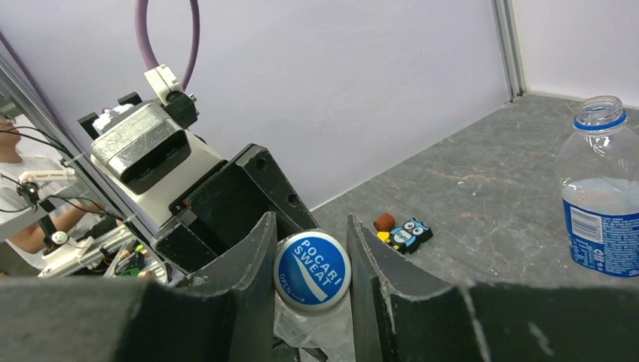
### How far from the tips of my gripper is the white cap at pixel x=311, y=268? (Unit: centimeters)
About 3.6 centimeters.

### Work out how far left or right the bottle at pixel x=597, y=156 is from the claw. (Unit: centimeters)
Right: 22.5 centimeters.

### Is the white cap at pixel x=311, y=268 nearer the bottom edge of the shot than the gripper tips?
Yes.

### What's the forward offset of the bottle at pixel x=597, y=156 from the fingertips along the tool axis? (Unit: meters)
About 0.097 meters.

